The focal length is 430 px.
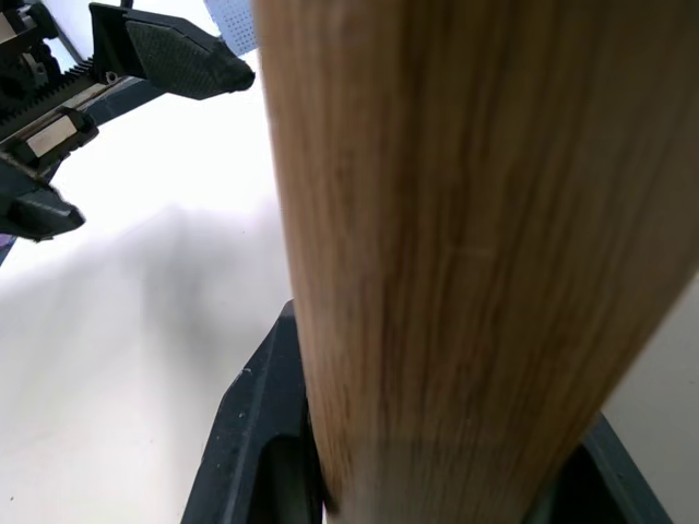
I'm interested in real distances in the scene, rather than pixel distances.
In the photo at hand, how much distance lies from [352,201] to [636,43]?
0.03 m

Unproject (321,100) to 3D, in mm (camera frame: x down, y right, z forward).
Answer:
(-14, -2, 37)

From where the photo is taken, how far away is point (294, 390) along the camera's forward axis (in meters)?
0.06

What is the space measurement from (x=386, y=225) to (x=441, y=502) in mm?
43

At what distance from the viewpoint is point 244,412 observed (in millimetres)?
62

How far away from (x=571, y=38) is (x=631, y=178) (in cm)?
1.4

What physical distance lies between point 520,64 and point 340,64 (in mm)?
14

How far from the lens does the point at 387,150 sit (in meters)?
0.04

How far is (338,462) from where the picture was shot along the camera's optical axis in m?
0.06

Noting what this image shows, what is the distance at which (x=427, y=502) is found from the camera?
6.1 centimetres

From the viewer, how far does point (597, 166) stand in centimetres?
3.8

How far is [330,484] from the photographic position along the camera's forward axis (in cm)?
6.3

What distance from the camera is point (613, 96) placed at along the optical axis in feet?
0.11

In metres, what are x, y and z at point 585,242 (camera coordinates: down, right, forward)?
(-0.002, 0.023, 0.041)

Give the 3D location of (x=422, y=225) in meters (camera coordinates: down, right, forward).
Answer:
(-0.003, 0.007, 0.041)

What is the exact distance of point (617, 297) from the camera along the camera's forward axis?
0.04 metres

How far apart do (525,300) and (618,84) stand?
21mm
